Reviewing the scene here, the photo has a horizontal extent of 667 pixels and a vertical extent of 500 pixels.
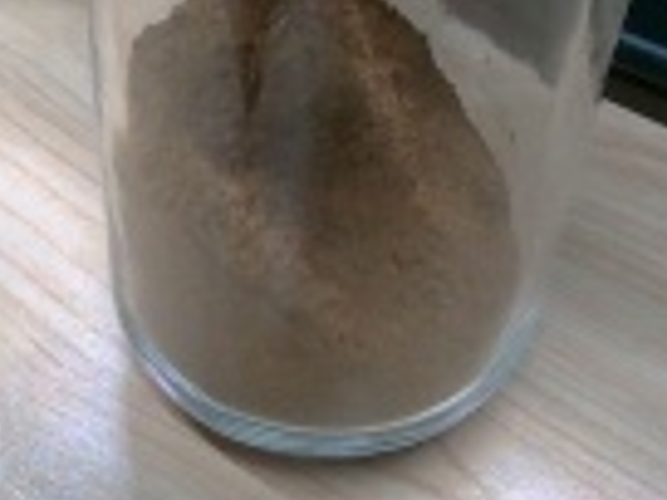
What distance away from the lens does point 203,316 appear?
126 mm

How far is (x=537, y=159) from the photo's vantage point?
0.113m

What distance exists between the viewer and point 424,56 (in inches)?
3.78

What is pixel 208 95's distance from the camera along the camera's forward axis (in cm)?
10.4

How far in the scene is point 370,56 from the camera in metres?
0.096

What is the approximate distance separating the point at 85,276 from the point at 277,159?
6.9 cm

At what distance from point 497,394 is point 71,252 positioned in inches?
2.73

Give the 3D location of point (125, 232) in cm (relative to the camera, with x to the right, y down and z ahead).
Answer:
(-2.5, -0.2, 13.1)

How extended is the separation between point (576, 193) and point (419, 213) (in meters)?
0.085

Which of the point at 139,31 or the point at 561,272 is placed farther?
the point at 561,272

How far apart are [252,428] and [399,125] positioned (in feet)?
0.171

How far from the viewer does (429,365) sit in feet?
0.425

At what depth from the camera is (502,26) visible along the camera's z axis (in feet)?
0.313

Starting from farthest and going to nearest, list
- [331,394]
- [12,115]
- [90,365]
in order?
[12,115] → [90,365] → [331,394]

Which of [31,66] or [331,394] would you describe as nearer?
[331,394]

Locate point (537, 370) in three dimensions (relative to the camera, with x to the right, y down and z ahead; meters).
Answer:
(0.031, 0.018, 0.159)

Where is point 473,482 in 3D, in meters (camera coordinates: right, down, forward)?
(0.019, 0.031, 0.145)

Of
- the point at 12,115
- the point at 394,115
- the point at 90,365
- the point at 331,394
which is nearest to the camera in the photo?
the point at 394,115

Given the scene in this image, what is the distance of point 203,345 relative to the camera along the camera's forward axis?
13.0cm

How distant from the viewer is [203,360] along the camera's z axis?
0.132 meters

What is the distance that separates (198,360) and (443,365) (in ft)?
0.098

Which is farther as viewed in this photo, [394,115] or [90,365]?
[90,365]

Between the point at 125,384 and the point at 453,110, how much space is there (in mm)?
72
